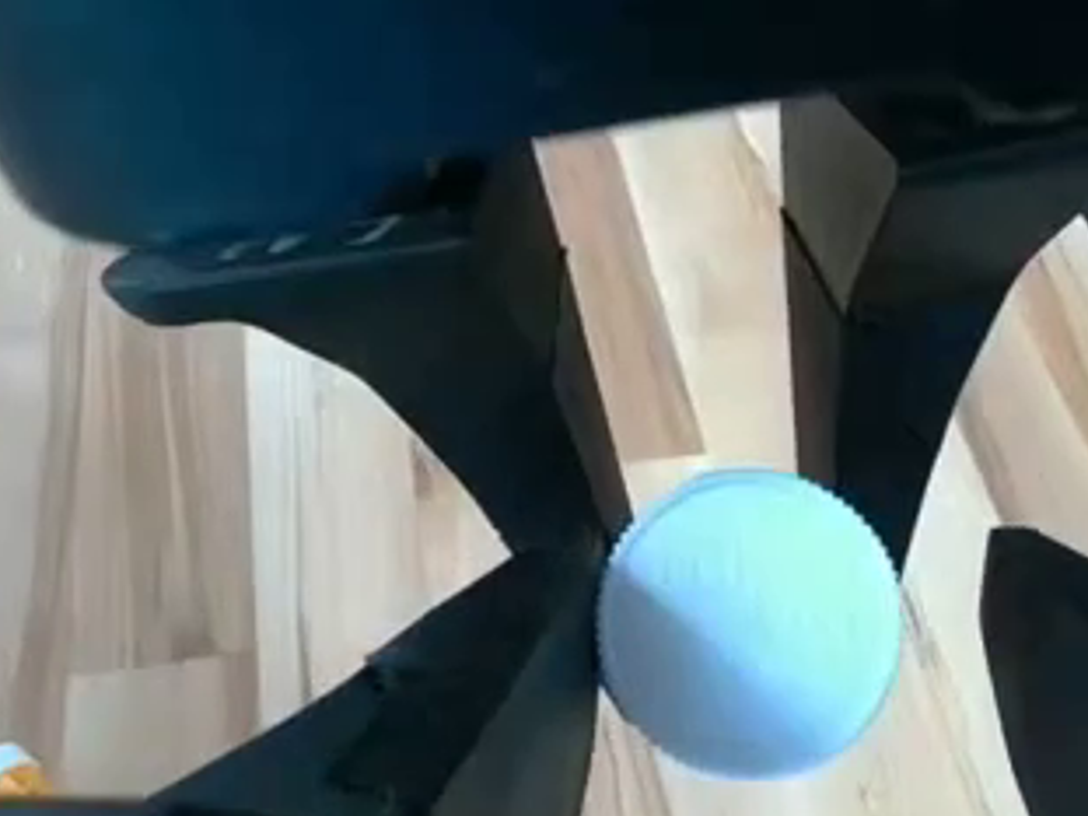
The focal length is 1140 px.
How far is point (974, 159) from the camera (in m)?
0.094
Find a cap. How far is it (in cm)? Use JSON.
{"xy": [746, 625], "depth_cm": 9.6}
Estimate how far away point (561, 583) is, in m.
0.090
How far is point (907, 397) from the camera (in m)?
0.116
